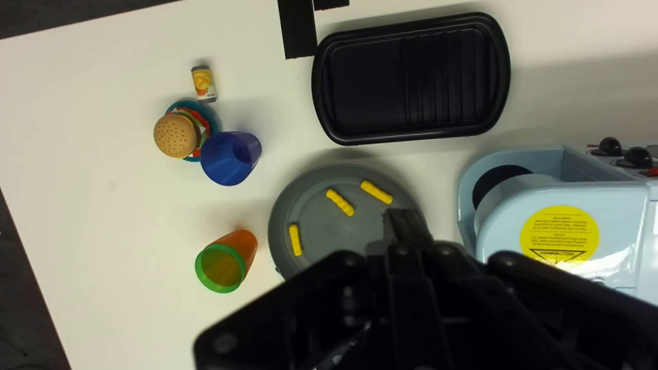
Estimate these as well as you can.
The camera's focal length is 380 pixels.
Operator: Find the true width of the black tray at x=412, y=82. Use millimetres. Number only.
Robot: 155
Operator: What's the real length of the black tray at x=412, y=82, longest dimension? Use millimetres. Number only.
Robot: 265
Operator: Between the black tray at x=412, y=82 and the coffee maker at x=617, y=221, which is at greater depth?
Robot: black tray
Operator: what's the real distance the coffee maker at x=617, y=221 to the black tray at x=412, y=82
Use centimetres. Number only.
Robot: 29.3
